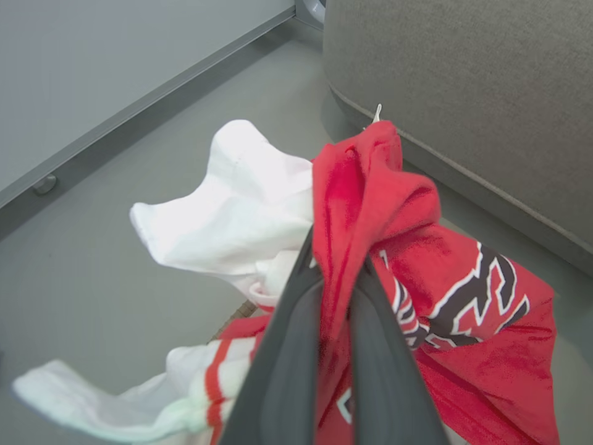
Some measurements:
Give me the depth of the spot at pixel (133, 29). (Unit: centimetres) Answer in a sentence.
The spot at pixel (133, 29) appears at a camera distance of 41.9 cm.

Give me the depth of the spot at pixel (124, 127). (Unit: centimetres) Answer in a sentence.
The spot at pixel (124, 127) appears at a camera distance of 56.2 cm.

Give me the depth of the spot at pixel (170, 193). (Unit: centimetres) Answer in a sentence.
The spot at pixel (170, 193) appears at a camera distance of 49.3 cm.

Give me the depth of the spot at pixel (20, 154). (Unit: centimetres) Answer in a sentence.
The spot at pixel (20, 154) appears at a camera distance of 41.0 cm.

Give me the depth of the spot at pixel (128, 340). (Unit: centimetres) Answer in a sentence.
The spot at pixel (128, 340) appears at a camera distance of 40.1 cm.

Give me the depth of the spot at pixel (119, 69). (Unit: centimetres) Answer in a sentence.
The spot at pixel (119, 69) appears at a camera distance of 43.9 cm.

